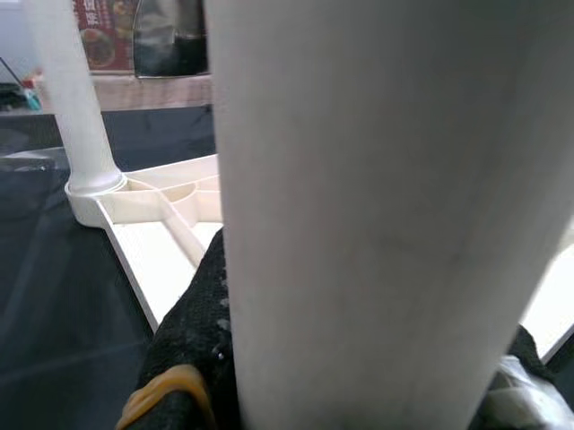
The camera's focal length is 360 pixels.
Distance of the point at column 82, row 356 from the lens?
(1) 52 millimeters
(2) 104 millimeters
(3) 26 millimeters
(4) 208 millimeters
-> 4
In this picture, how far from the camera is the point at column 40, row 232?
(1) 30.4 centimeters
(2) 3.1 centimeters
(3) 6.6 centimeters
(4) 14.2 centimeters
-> 1
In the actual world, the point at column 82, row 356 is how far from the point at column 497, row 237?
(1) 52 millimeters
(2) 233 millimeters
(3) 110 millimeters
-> 2
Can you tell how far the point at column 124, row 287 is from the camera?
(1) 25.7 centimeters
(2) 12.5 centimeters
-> 1
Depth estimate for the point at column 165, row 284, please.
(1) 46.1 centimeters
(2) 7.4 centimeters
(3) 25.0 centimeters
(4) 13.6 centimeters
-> 3
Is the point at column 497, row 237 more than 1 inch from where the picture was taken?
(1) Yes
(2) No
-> 1
